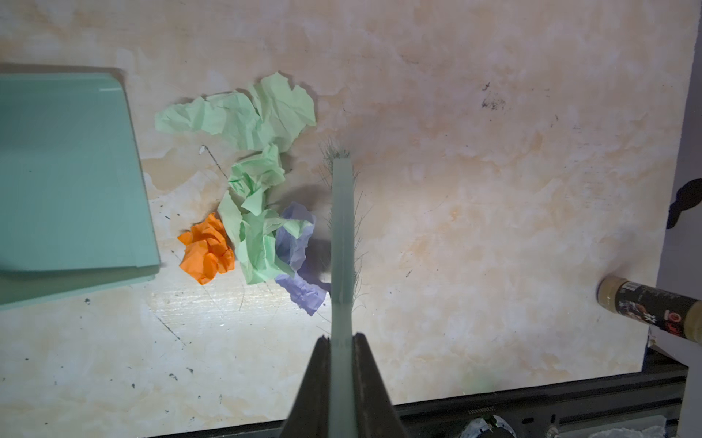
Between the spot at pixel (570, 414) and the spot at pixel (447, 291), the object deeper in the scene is the spot at pixel (570, 414).
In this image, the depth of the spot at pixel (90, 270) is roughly 0.193m.
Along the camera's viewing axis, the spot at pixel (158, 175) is 0.195m out.
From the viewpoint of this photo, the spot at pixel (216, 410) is 0.222m away.
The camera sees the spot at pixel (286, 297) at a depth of 0.223m.
